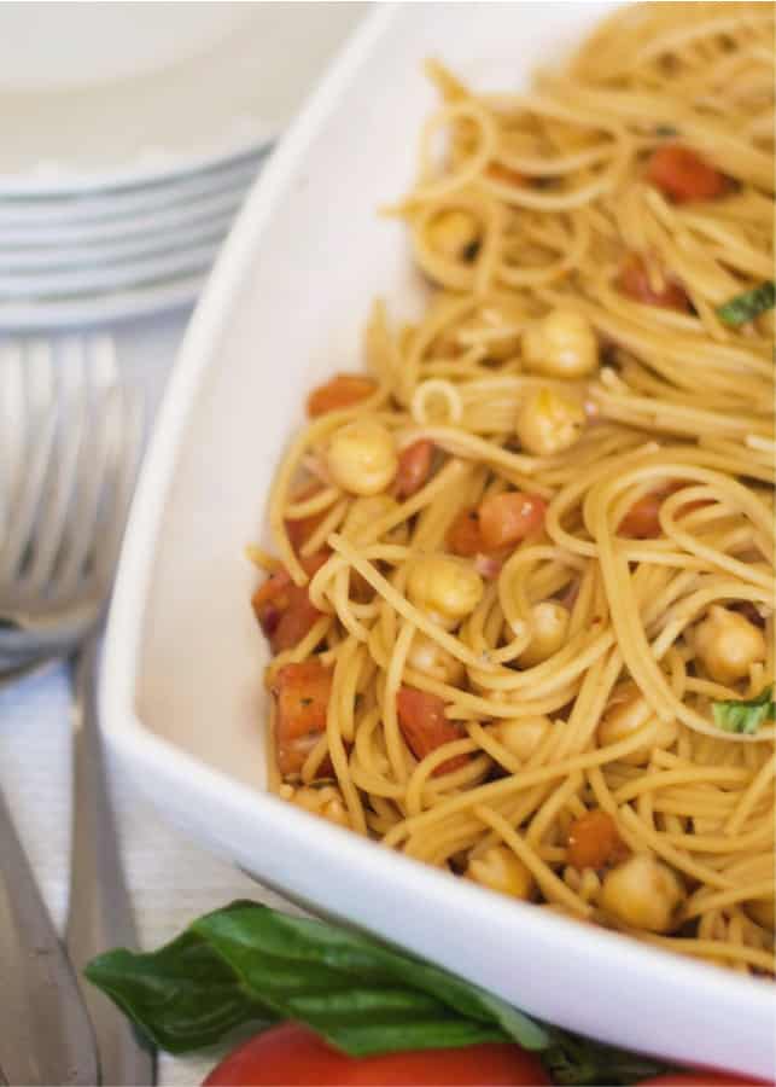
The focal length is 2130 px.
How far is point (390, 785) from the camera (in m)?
0.305
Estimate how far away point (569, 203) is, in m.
0.380
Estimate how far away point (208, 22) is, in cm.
43.2
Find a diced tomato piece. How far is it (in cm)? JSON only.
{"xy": [299, 711], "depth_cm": 31.2}
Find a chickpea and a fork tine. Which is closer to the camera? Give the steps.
Chickpea: pixel (643, 894), depth ≈ 28.8 cm
Fork tine: pixel (60, 469), depth ≈ 36.9 cm
Comparison: 28.8 < 36.9
Answer: chickpea
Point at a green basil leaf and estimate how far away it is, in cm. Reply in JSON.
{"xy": [299, 989], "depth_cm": 27.9}
